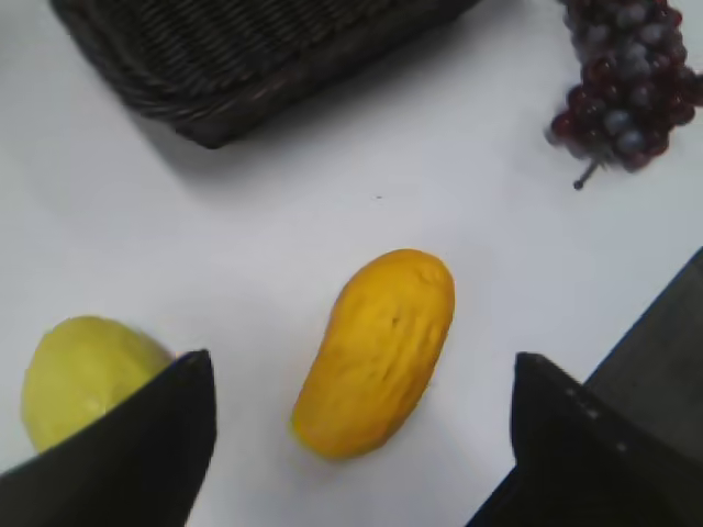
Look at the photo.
<question>Along the approach direction, how far is the mango located at (376, 349) past the fingertips? Round it. Reply in plain English.</question>
<answer>The approach-axis offset between the TCP and the mango located at (376, 349) is 5 inches.</answer>
<question>Please check if the fingers are aligned to the mango located at (376, 349) within 0.94 inches.</question>
<answer>no</answer>
